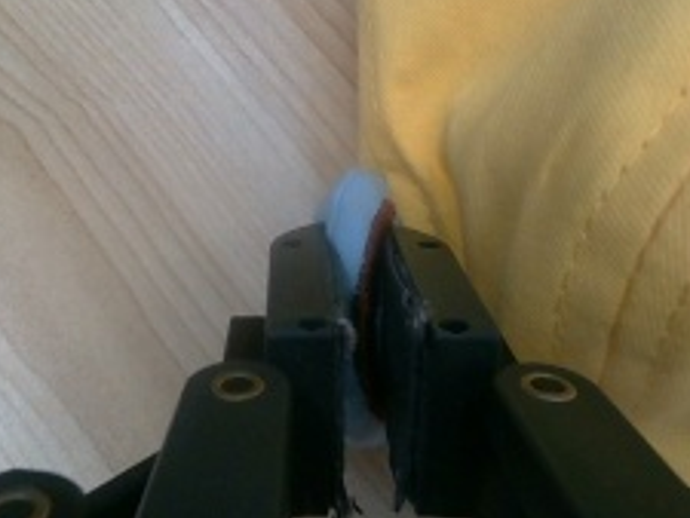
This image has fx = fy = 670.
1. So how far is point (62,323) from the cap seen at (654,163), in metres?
approx. 0.100 m
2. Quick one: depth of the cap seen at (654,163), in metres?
approx. 0.094 m
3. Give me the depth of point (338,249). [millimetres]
approx. 104 mm
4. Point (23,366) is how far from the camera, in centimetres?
approx. 11.4 cm
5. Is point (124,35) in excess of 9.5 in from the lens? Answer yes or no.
no
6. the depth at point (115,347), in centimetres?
approx. 11.9 cm
